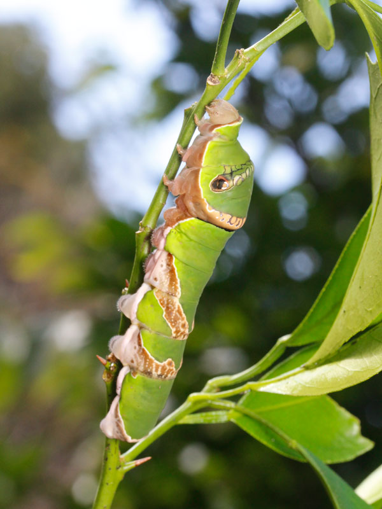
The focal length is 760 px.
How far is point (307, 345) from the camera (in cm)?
10.8
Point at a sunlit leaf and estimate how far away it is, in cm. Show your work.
Location: (304, 426)
Endpoints: (232, 411), (372, 444)
Apparent size = √((372 − 232)² + (444 − 411)²) = 144 px
Real size ≈ 2.1 cm
Distance from the camera = focal length × real size / apparent size = 760 × 2.1 / 144 = 11.1 cm
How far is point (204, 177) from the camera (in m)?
0.114
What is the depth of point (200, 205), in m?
0.114
